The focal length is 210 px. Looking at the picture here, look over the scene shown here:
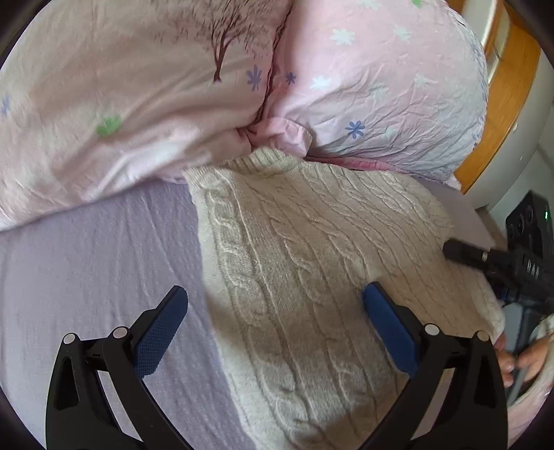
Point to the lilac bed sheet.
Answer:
(87, 263)

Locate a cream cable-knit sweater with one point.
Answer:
(305, 263)

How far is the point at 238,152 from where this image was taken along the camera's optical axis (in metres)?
0.196

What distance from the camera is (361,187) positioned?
7.43 inches

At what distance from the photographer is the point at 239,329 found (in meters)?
0.093

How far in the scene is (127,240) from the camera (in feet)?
0.468

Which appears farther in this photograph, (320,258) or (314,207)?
(314,207)

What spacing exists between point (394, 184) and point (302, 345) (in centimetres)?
18.3

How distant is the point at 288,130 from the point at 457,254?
203 millimetres

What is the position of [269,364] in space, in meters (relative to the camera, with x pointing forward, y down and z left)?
(0.083, 0.062, 0.003)

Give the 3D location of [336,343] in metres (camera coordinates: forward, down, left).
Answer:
(0.092, 0.057, -0.029)

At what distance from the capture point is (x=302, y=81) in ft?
0.611

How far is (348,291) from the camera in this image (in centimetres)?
10.9

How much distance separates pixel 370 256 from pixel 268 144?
6.12 inches

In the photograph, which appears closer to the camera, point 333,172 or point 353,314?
point 353,314

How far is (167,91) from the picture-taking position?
0.121 meters

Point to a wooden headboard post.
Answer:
(499, 104)

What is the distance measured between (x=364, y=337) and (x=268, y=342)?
0.051m

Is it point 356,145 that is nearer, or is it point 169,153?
point 169,153

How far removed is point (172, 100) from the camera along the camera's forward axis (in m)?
0.129
